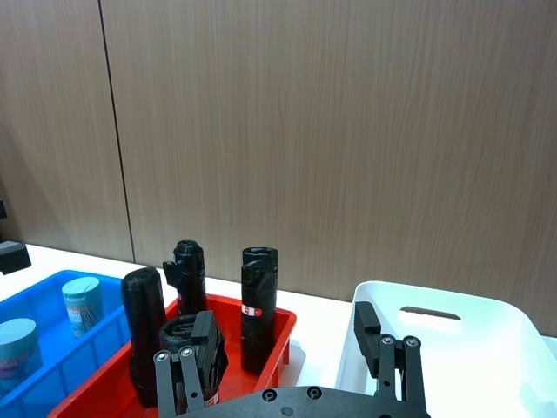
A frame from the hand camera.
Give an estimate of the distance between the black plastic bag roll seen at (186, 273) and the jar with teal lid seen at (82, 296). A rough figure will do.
Somewhere around 17 cm.
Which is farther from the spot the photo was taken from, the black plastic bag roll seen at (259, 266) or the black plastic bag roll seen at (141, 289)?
It's the black plastic bag roll seen at (259, 266).
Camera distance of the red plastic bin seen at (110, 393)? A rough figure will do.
Approximately 37 cm.
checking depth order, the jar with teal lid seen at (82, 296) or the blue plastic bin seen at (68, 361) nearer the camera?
The blue plastic bin, I think.
